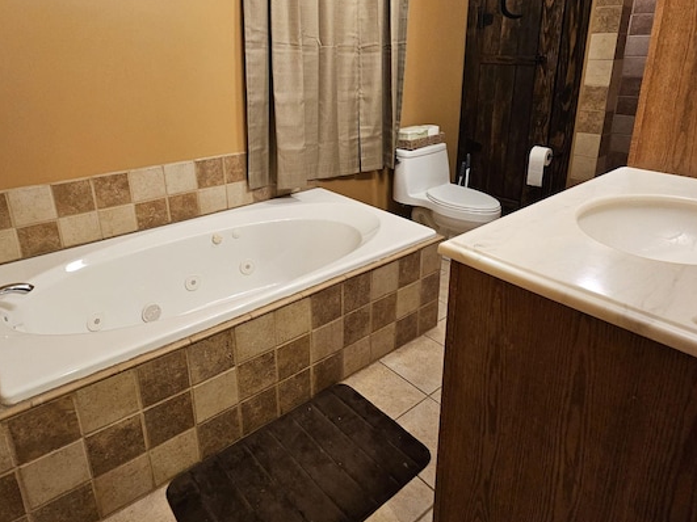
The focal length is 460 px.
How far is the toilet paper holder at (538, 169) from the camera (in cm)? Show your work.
Edge pixels: (543, 146), (535, 187)
Real span ≈ 25.0 cm
Apparent span = √((543 − 535)² + (187 − 146)²) = 42 px
Distance = focal length × real span / apparent span = 460 × 25.0 / 42 = 273.8 cm
